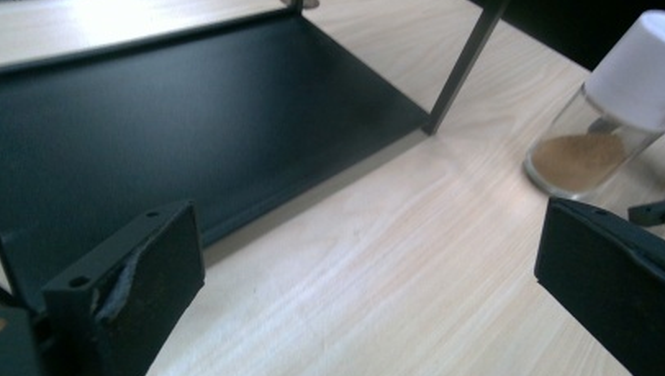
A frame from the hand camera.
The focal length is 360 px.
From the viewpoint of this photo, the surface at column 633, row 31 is 0.211 metres away.
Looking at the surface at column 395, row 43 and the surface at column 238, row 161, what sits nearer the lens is the surface at column 238, row 161.
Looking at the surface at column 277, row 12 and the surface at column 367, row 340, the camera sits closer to the surface at column 367, row 340.
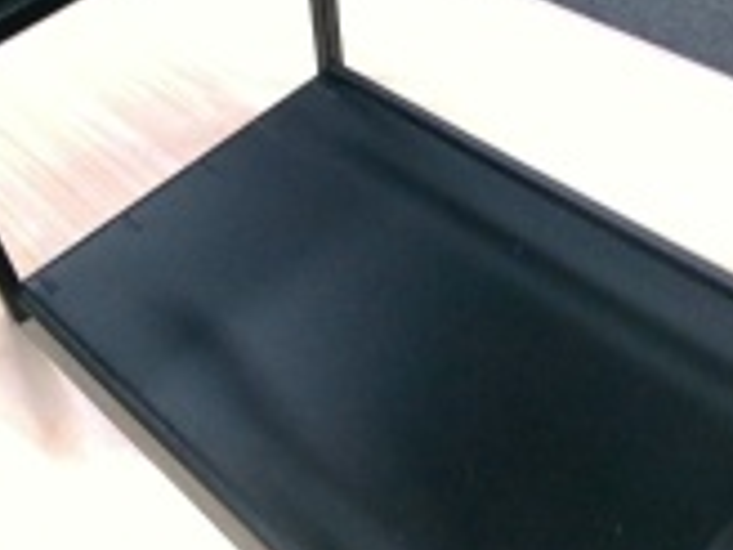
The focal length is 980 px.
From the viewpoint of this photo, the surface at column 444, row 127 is 0.427 metres away.
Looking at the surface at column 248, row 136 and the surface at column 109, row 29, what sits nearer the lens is the surface at column 248, row 136.
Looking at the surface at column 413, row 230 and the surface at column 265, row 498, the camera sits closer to the surface at column 265, row 498.
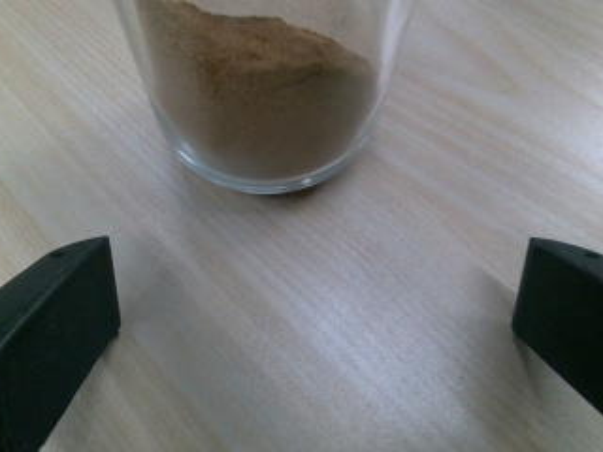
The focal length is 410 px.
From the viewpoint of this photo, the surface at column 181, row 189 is 0.152 metres away.
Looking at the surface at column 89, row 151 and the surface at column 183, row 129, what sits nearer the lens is the surface at column 183, row 129.
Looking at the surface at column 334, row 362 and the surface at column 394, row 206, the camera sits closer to the surface at column 334, row 362.
